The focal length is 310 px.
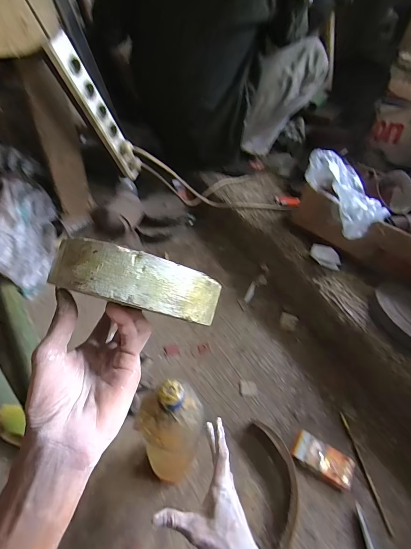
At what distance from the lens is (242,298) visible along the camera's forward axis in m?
0.864

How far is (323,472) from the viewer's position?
0.573m

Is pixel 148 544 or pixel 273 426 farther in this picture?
pixel 273 426

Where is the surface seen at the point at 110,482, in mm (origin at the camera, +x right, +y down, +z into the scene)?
(-172, 377, 563)

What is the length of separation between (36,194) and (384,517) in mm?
1088

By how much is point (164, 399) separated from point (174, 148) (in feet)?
3.105

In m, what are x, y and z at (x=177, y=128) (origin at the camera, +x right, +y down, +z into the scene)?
(-0.092, -0.490, 1.042)

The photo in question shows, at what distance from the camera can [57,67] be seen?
65.3 centimetres

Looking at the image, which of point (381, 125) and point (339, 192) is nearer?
point (339, 192)

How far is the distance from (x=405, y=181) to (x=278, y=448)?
715 mm

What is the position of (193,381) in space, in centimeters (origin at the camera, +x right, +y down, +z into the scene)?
(-2.6, 23.7, 68.7)

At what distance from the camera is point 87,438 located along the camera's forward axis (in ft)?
0.688

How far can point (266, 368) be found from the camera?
72.4 centimetres

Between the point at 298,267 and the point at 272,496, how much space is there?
50.6cm

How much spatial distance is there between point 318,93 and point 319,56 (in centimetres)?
56.5

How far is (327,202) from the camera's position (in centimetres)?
81.9

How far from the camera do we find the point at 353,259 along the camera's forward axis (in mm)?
816

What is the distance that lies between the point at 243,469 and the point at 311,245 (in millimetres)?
569

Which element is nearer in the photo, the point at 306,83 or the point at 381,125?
the point at 306,83

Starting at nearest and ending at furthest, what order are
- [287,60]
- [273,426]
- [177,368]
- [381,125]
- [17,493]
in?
[17,493], [273,426], [177,368], [287,60], [381,125]

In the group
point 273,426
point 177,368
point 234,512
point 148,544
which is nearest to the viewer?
point 234,512

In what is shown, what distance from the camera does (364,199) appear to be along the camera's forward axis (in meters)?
0.732

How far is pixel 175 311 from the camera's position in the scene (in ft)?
0.792
